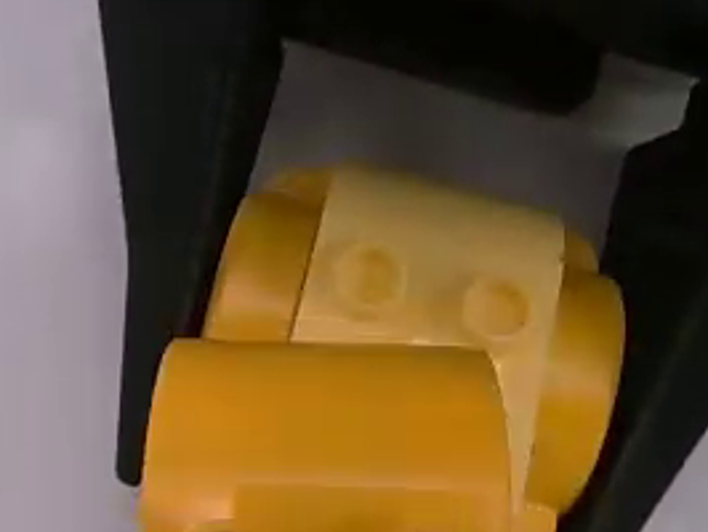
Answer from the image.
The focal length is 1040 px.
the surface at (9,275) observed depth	175 mm
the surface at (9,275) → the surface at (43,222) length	11 mm
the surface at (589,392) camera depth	130 mm
